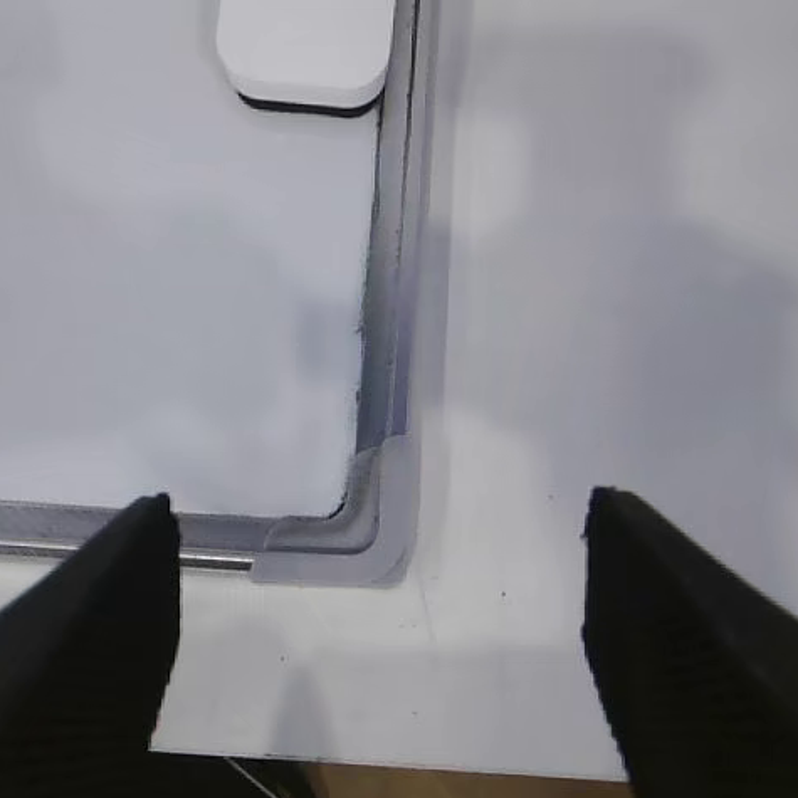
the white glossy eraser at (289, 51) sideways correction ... Left: 0.028 meters
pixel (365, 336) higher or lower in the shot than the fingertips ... Higher
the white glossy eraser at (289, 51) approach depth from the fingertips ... 0.213 meters
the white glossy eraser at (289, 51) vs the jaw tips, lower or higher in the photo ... Higher
